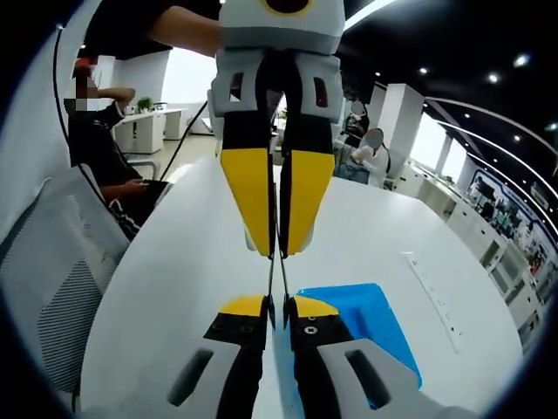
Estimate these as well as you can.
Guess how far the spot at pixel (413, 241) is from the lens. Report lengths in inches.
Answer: 17.6
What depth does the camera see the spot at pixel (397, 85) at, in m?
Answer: 2.785
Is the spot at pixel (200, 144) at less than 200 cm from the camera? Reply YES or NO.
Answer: NO.
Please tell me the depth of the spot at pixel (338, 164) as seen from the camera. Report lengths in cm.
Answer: 208.9
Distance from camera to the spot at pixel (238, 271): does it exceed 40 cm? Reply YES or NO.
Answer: NO.
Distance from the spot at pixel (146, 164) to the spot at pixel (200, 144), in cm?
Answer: 292.9
